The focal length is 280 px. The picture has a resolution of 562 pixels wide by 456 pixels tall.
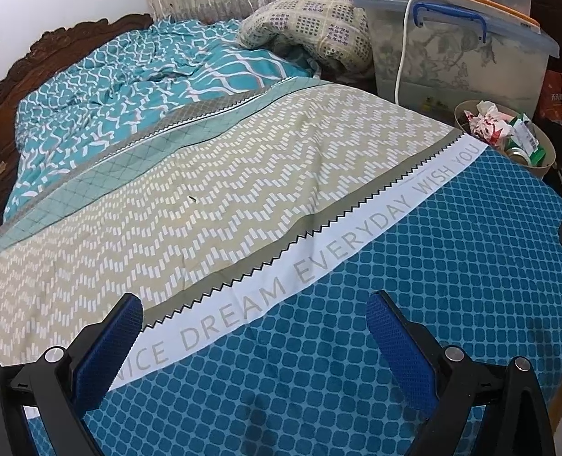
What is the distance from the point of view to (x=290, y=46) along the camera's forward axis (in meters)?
0.715

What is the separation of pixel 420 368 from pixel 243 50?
3.041 feet

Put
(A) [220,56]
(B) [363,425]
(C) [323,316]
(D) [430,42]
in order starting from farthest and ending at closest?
1. (A) [220,56]
2. (D) [430,42]
3. (C) [323,316]
4. (B) [363,425]

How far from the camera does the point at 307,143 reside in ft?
1.246

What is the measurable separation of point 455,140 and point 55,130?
1.231 metres

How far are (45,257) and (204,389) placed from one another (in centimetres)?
34.0

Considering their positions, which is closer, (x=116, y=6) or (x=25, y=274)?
(x=25, y=274)

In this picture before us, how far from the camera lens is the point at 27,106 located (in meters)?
1.157

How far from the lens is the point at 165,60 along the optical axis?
102.2 cm

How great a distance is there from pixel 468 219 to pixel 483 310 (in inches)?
3.99

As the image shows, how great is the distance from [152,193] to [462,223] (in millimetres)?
394

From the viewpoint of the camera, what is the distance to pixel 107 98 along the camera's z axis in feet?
3.383

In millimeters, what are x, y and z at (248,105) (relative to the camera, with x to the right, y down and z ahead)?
(-62, -243, 519)

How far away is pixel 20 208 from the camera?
42.7cm

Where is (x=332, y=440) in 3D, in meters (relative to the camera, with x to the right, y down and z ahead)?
(0.037, 0.138, 0.142)

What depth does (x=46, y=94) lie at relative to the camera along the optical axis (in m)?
1.197

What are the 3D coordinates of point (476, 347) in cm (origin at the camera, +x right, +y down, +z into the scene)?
(15.7, 9.5, 16.8)

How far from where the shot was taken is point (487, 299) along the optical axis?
190 millimetres

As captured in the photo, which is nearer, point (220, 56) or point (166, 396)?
point (166, 396)

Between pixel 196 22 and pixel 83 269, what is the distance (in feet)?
6.250

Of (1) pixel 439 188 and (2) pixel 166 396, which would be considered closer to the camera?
(2) pixel 166 396

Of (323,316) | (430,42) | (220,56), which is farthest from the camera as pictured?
(220,56)

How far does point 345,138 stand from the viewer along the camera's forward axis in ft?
1.244
